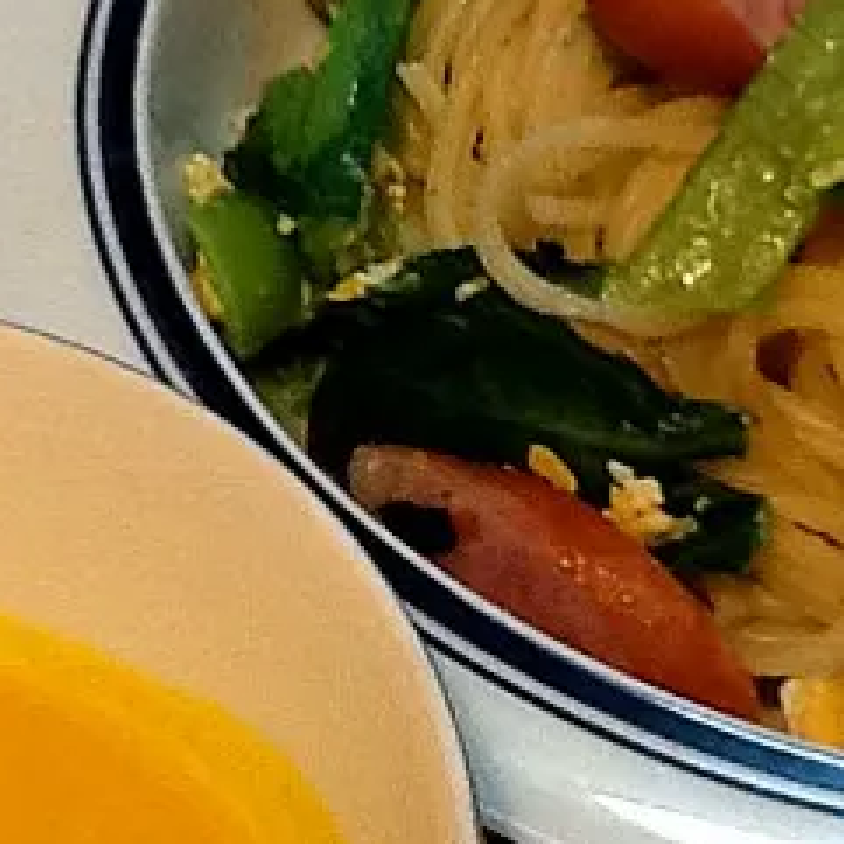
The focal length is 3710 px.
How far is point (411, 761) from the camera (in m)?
0.304
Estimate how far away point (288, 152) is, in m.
0.452
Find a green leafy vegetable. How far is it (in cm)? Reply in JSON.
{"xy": [817, 96], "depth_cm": 42.6}
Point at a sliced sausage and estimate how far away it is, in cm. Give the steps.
Position in the image: (555, 569)
Edge pixels: (358, 450), (754, 691)
Apparent span = √((754 - 358)² + (691 - 450)²) = 464 px
Physical span ≈ 5.1 cm
Depth = focal length · physical span / apparent span = 3710 · 5.1 / 464 = 40.8 cm
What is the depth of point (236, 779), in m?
0.316
